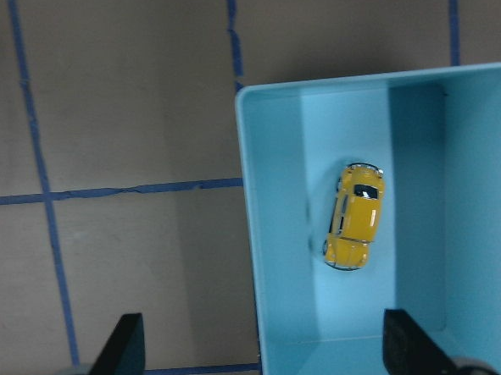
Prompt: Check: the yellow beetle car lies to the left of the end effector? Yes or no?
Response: No

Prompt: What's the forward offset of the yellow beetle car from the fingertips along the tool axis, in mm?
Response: 260 mm

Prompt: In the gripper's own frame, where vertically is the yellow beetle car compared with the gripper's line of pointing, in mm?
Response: 20 mm up

